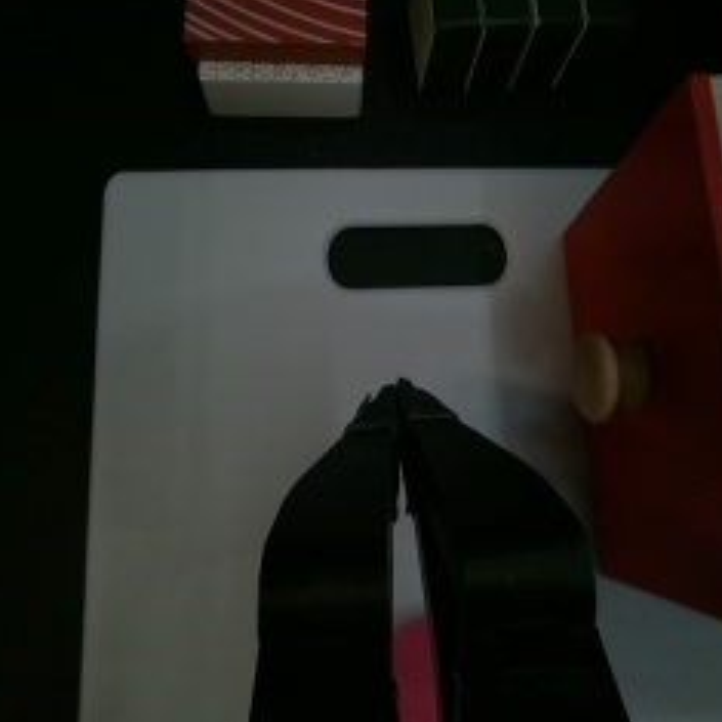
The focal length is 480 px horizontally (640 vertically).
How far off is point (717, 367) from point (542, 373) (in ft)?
0.28

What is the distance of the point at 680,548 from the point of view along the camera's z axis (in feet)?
0.50

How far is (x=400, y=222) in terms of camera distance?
0.22 metres

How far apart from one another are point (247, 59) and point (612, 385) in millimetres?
181

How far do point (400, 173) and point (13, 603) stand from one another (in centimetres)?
21.9

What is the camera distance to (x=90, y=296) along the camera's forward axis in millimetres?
220

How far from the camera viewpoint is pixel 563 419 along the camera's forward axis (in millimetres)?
215

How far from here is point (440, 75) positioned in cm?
22.6

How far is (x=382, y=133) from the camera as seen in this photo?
235mm

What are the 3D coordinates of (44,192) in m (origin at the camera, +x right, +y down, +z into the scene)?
(-0.149, -0.060, 0.227)

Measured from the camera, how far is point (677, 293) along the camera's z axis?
149 mm

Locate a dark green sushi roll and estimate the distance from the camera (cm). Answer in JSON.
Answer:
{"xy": [499, 4], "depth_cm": 20.4}

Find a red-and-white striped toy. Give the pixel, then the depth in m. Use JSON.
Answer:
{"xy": [281, 29], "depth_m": 0.207}

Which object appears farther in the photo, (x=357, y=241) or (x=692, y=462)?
(x=357, y=241)

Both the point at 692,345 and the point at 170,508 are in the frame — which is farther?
the point at 170,508

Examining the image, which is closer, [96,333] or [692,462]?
[692,462]

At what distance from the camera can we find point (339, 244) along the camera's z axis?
8.75 inches

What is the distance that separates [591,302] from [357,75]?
0.420 ft

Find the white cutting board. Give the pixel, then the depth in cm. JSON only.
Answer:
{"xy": [195, 422], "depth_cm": 20.9}

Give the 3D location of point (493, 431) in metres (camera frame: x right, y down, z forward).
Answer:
(0.059, 0.024, 0.213)
